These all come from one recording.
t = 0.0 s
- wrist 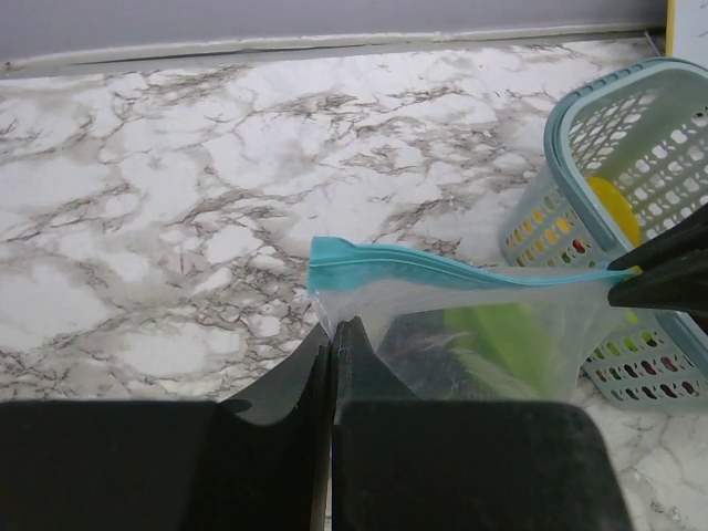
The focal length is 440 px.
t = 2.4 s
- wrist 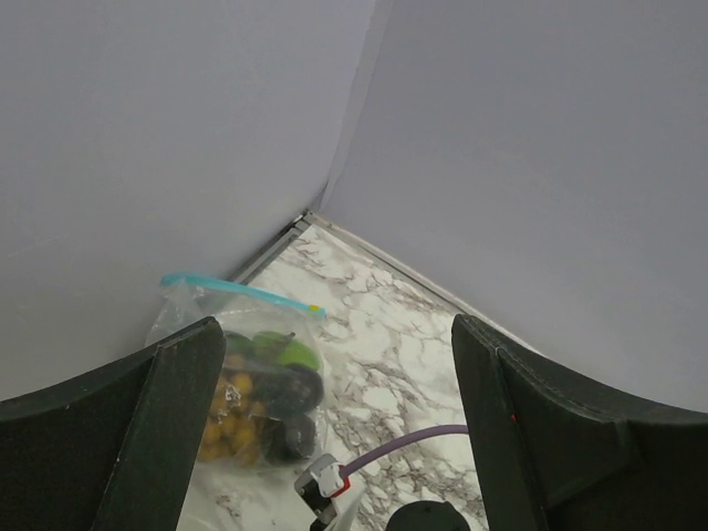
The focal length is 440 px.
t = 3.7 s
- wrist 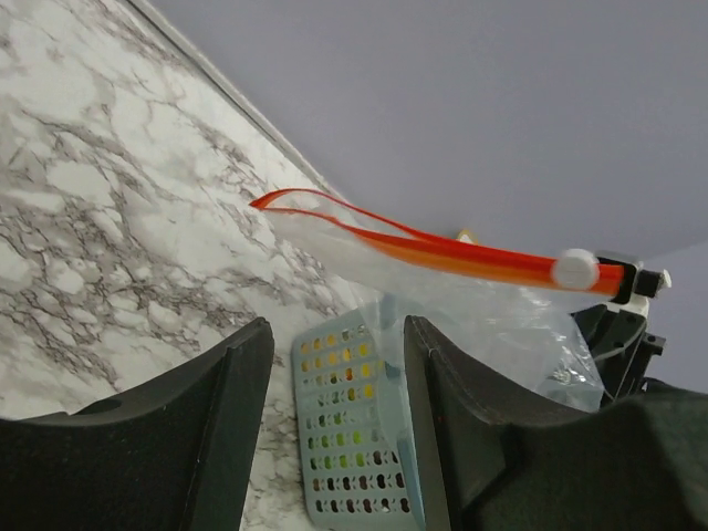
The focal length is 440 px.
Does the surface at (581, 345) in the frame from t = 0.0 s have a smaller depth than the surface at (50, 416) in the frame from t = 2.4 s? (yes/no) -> No.
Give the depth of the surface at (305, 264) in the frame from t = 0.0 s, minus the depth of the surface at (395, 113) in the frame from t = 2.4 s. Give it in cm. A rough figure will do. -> -24
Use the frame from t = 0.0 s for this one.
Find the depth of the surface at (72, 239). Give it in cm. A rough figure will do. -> 44
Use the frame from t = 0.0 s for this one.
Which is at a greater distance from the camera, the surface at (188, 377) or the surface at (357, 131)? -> surface at (357, 131)
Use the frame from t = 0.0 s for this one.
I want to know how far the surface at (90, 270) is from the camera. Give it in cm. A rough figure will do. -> 43
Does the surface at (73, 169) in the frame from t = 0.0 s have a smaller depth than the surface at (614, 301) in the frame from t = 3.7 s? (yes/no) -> No.
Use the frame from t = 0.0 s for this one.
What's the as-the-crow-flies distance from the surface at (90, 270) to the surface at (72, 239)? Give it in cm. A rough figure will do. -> 4
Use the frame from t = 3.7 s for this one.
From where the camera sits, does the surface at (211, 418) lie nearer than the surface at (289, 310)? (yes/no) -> Yes.
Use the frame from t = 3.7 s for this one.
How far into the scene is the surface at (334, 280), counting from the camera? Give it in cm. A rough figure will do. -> 69
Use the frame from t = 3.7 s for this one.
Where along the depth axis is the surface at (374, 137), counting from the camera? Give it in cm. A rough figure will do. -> 70
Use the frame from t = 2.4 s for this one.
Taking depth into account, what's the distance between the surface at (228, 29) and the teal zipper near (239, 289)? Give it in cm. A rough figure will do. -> 34
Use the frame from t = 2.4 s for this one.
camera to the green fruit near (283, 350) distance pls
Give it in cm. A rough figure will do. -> 54
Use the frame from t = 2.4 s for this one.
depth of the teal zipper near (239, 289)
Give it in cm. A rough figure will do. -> 60
